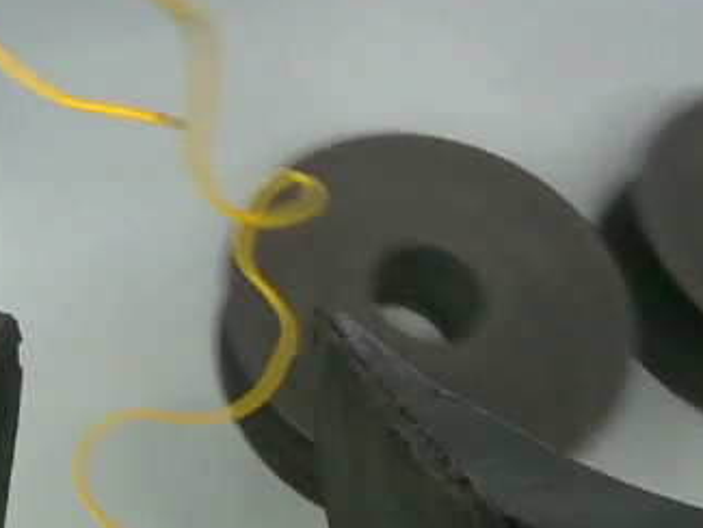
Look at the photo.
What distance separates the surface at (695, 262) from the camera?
~20.1 inches
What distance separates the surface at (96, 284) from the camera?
~20.0 inches
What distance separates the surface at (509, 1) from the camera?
~27.7 inches
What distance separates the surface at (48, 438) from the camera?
~17.9 inches
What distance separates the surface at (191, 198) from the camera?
~21.7 inches
